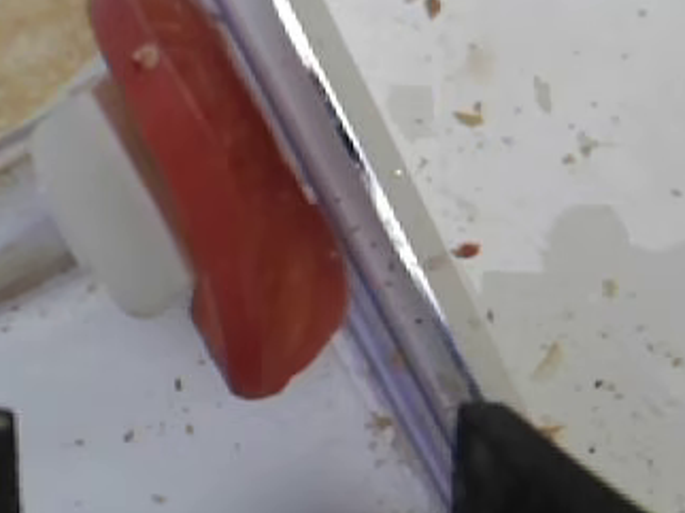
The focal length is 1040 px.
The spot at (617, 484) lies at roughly 260 mm from the camera.
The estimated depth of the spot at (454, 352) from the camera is 245 mm.
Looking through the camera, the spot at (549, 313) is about 245 mm away.
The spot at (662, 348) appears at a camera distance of 250 mm.
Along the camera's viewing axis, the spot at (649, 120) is 234 mm out.
